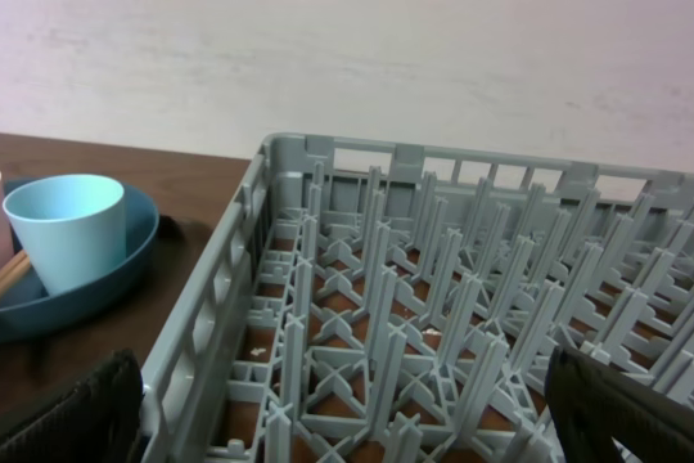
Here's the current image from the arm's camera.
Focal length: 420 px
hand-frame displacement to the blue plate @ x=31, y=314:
left: 20 cm, then down: 9 cm, then forward: 15 cm
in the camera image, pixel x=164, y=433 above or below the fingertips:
below
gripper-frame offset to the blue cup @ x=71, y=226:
left: 18 cm, then down: 4 cm, then forward: 18 cm
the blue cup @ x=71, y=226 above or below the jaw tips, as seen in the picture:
above
